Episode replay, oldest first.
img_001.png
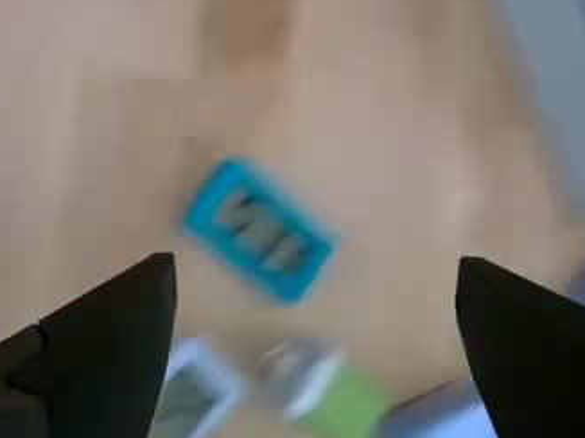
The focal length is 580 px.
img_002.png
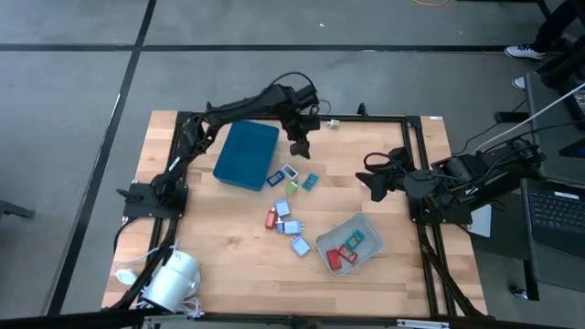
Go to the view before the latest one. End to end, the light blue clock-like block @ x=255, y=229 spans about 6.8 cm.
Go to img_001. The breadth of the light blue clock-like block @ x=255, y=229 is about 4.0 cm.
